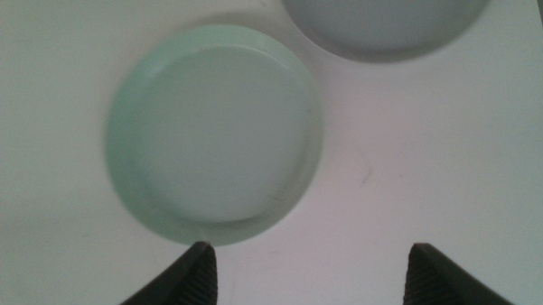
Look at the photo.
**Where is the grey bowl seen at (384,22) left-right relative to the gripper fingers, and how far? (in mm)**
Should be 73 millimeters to the right.

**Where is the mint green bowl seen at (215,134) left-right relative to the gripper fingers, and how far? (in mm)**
Should be 72 millimeters to the left.

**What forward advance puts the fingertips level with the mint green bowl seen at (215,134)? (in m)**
About 0.240 meters, forward only.

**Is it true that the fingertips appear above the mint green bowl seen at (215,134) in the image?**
No.

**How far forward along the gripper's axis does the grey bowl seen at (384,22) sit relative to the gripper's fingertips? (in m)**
Roughly 0.268 meters.

